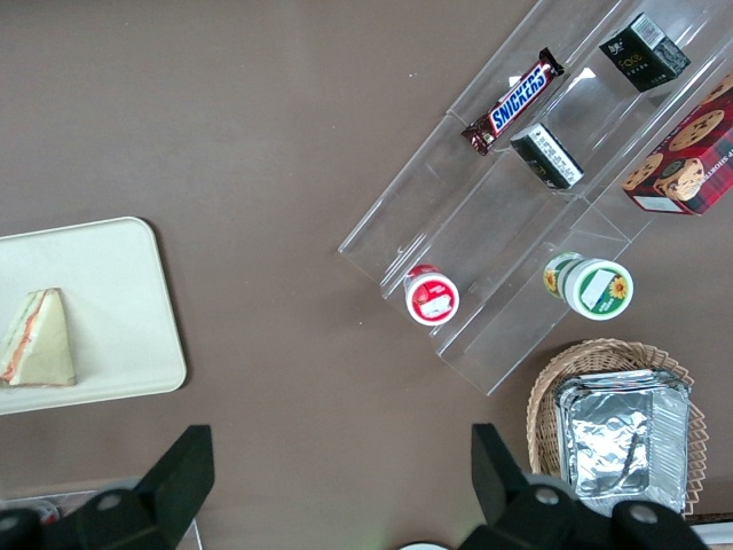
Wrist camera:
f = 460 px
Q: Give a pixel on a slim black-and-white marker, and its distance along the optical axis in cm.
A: The camera can't see the slim black-and-white marker from here.
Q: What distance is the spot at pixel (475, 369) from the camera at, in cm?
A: ~61.5 cm.
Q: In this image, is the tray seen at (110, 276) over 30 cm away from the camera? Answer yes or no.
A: Yes.
